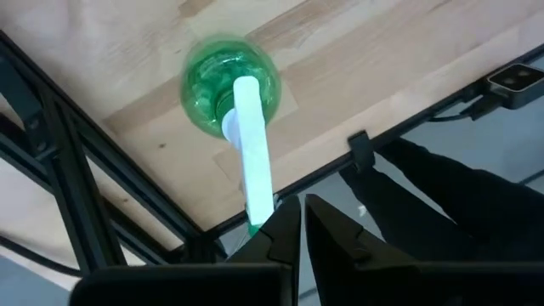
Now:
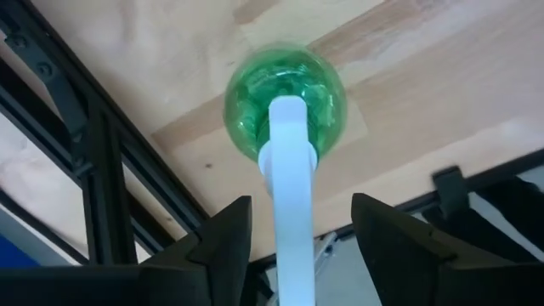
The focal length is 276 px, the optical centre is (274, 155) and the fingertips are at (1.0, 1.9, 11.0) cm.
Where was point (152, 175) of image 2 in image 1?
[109, 159]
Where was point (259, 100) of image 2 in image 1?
[212, 83]
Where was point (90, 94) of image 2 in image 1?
[39, 83]
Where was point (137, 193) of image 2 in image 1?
[95, 177]
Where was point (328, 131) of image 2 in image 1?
[268, 105]
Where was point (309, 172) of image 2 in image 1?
[264, 132]
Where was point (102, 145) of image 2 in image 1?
[61, 131]
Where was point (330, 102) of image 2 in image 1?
[268, 82]
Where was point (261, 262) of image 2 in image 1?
[216, 230]
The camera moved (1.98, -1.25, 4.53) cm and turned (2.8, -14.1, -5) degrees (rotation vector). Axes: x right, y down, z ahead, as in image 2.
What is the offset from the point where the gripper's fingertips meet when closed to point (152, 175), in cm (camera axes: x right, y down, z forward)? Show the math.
In image 1: (109, 159)
Lens distortion: small
Without the rotation = (109, 159) rotated by (-2.8, 14.1, 5) degrees = (190, 161)
Parallax in x = 190 − 152 = 38 px
Pixels from centre = 190 − 274 = -84 px
Depth = (focal length × move right − pixels from centre × move ahead) / parallax = (276 × 1.98 − (-84) × 4.53) / 38 = (546.48 − (-380.52)) / 38 = 927 / 38 = 24.4 cm
Right of the camera = (x − centre x) × depth / focal length = (152 − 274) × 24.4 / 276 = -10.8 cm
Down from the camera = (y − centre y) × depth / focal length = (175 − 155) × 24.4 / 276 = 1.8 cm
From the fingertips = (right, down, depth) − fingertips = (-10.8, 1.8, 24.4) − (1.0, 1.9, 11.0) = (-11.8, -0.1, 13.4) cm
Between the fingers? no
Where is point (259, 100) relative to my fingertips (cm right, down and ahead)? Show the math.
In image 1: (212, 83)
Lens distortion: small
Without the rotation = (212, 83) rotated by (-2.8, 14.1, 5) degrees = (287, 97)
Parallax in x = 287 − 259 = 28 px
Pixels from centre = 287 − 274 = 13 px
Depth = (focal length × move right − pixels from centre × move ahead) / parallax = (276 × 1.98 − 13 × 4.53) / 28 = (546.48 − 58.89) / 28 = 487.59 / 28 = 17.4 cm
Right of the camera = (x − centre x) × depth / focal length = (259 − 274) × 17.4 / 276 = -0.9 cm
Down from the camera = (y − centre y) × depth / focal length = (100 − 155) × 17.4 / 276 = -3.5 cm
From the fingertips = (right, down, depth) − fingertips = (-0.9, -3.5, 17.4) − (1.0, 1.9, 11.0) = (-1.9, -5.4, 6.4) cm
Between the fingers? no
